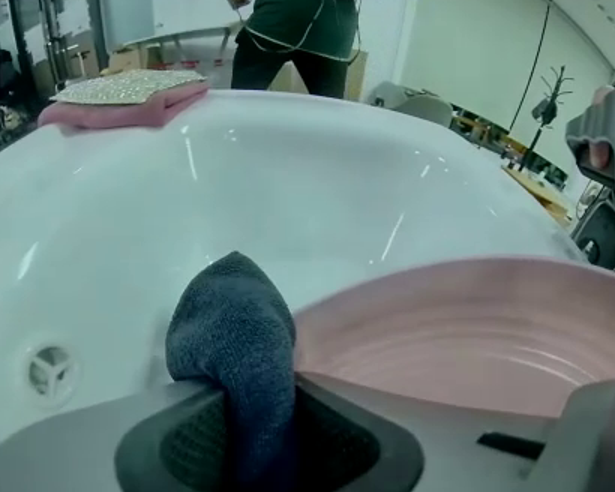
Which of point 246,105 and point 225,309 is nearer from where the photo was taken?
point 225,309

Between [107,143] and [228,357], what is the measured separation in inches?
5.82

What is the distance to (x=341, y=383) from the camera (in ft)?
0.302

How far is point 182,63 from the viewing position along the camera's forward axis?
1.427 metres

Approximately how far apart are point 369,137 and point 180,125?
0.475ft

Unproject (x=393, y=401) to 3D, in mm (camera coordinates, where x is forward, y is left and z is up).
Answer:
(71, -33, -54)

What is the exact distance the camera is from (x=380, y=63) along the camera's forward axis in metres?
2.010

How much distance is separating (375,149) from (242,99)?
0.450 ft

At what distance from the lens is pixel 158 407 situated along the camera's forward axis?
0.051 metres

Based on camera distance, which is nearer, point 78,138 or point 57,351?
point 57,351

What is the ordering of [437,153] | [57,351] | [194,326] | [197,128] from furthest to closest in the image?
1. [437,153]
2. [197,128]
3. [194,326]
4. [57,351]

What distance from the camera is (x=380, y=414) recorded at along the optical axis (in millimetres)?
61

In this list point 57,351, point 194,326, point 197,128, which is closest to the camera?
point 57,351

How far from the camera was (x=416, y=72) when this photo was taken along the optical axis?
2.117 meters

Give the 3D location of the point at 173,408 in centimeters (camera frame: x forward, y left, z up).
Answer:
(5.4, 4.1, -5.2)

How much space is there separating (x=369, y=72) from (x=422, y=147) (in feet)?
8.490

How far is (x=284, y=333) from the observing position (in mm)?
99

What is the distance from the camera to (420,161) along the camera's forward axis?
0.562 feet

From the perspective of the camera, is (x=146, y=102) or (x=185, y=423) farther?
(x=146, y=102)

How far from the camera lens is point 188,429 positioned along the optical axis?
0.053 m

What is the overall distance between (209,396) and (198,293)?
0.177ft

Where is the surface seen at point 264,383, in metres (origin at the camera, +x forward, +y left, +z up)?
(0.081, 0.016, -0.056)

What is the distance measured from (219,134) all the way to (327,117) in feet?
0.319
